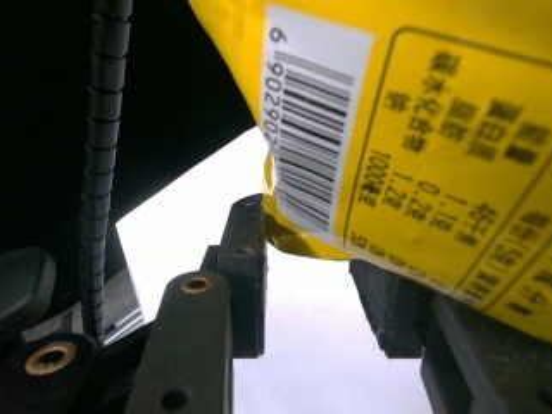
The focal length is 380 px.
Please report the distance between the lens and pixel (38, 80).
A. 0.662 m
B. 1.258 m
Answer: A
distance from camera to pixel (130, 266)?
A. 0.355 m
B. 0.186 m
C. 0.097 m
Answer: A
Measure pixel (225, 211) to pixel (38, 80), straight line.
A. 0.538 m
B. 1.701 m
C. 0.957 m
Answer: A
